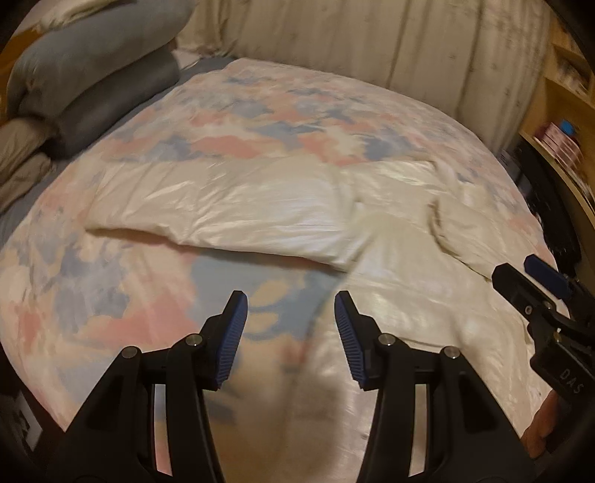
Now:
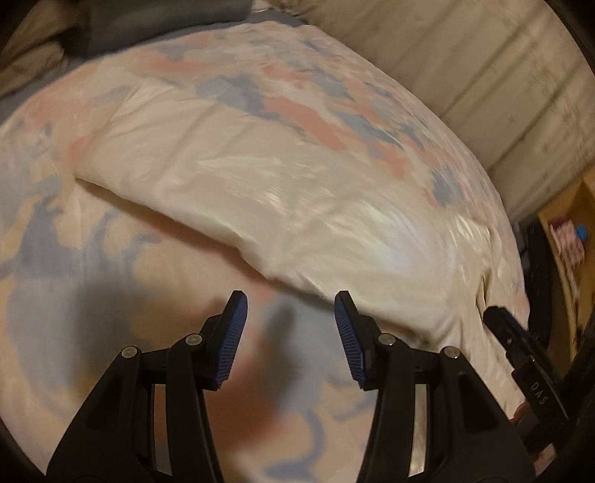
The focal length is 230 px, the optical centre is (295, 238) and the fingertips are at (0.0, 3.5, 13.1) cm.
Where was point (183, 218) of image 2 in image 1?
[136, 226]
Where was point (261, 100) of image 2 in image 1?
[188, 147]
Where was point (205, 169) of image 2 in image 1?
[146, 200]
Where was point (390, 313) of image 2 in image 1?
[270, 248]
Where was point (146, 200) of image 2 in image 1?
[118, 224]
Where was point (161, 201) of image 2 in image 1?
[125, 222]
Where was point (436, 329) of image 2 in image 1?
[340, 254]
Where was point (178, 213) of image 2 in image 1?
[134, 224]
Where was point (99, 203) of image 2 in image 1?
[100, 238]
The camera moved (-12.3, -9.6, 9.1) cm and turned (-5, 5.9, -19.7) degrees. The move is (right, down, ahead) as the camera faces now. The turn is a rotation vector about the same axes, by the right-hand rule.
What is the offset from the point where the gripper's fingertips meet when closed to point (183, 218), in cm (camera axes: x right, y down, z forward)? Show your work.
Match in image 1: (136, 226)
Lens distortion: too large to triangulate
Depth by eye ≈ 13.6 cm
Right of the camera ≈ -7.3 cm
Down from the camera ≈ -1.3 cm
Offset = (right, down, depth) − fingertips = (-7.3, -1.3, 13.6) − (0.0, 3.5, 13.1) = (-7.3, -4.8, 0.5) cm
If I closed now, would that point be between the fingertips? no
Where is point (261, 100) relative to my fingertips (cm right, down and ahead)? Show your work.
Match in image 1: (188, 147)
Lens distortion: too large to triangulate
Depth by eye ≈ 27.0 cm
Right of the camera ≈ -4.6 cm
Down from the camera ≈ -18.8 cm
Offset = (right, down, depth) − fingertips = (-4.6, -18.8, 27.0) − (0.0, 3.5, 13.1) = (-4.6, -22.3, 13.9) cm
If I closed now, would that point be between the fingertips? no
